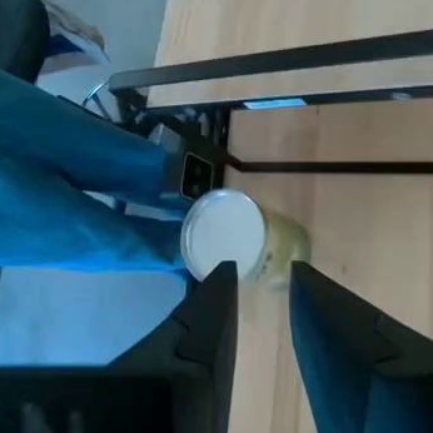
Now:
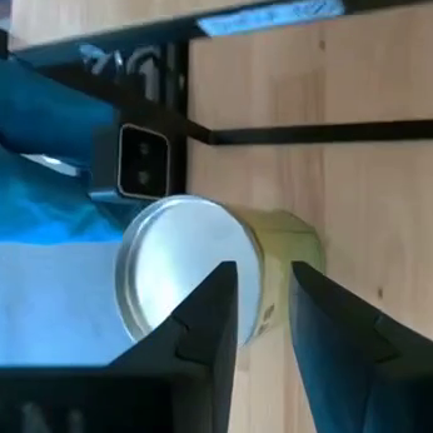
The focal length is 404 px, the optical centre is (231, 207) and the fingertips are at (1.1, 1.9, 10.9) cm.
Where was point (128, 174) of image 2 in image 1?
[186, 185]
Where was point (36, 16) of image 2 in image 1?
[163, 94]
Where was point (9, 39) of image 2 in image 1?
[147, 102]
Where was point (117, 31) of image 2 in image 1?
[204, 103]
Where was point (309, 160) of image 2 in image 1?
[305, 184]
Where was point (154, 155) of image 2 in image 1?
[203, 175]
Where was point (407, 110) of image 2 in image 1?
[368, 156]
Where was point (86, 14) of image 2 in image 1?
[190, 95]
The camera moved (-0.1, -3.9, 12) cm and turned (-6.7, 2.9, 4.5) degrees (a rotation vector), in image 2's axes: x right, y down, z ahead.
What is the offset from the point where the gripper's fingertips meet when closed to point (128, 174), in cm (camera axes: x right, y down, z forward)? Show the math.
In image 1: (186, 185)
Lens distortion: small
Without the rotation = (186, 185) rotated by (6.7, -2.9, -4.5) degrees = (161, 141)
Parallax in x = 161 - 128 = 33 px
Pixels from centre = 161 - 231 = -70 px
Depth = (focal length * move right - pixels from centre * move ahead) / parallax = (404 * (-0.1) - (-70) * 12) / 33 = (-40.4 - (-840)) / 33 = 799.6 / 33 = 24.2 cm
Right of the camera = (x - centre x) * depth / focal length = (128 - 231) * 24.2 / 404 = -6.2 cm
Down from the camera = (y - centre y) * depth / focal length = (174 - 207) * 24.2 / 404 = -2.0 cm
Offset = (right, down, depth) - fingertips = (-6.2, -2.0, 24.2) - (1.1, 1.9, 10.9) = (-7.3, -3.9, 13.3) cm
Would the fingertips close on that exact spot? no
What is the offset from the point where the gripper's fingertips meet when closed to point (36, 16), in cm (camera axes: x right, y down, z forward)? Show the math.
In image 1: (163, 94)
Lens distortion: small
Without the rotation = (163, 94) rotated by (6.7, -2.9, -4.5) degrees = (127, 47)
Parallax in x = 127 - 36 = 91 px
Pixels from centre = 127 - 231 = -104 px
Depth = (focal length * move right - pixels from centre * move ahead) / parallax = (404 * (-0.1) - (-104) * 12) / 91 = (-40.4 - (-1248)) / 91 = 1207.6 / 91 = 13.3 cm
Right of the camera = (x - centre x) * depth / focal length = (36 - 231) * 13.3 / 404 = -6.4 cm
Down from the camera = (y - centre y) * depth / focal length = (16 - 207) * 13.3 / 404 = -6.3 cm
Offset = (right, down, depth) - fingertips = (-6.4, -6.3, 13.3) - (1.1, 1.9, 10.9) = (-7.5, -8.2, 2.4) cm
Would the fingertips close on that exact spot? no
